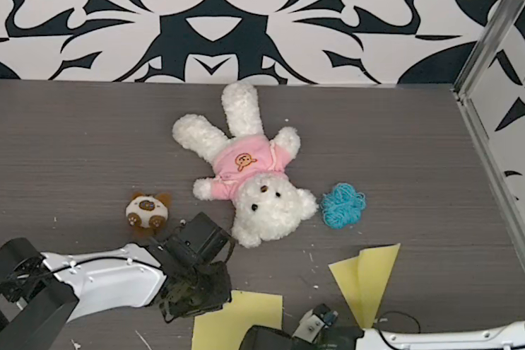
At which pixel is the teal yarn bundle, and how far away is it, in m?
(343, 208), 1.000 m
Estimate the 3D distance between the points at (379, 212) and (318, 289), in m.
0.20
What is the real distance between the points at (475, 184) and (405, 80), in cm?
30.7
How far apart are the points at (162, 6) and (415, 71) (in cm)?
61.0
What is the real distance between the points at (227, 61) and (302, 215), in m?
0.42
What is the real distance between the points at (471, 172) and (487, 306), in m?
0.31
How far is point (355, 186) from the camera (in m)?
1.03
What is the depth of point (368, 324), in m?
0.88
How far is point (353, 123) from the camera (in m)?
1.20
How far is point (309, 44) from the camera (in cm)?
118.9
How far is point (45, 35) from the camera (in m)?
1.17
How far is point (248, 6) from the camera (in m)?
1.11
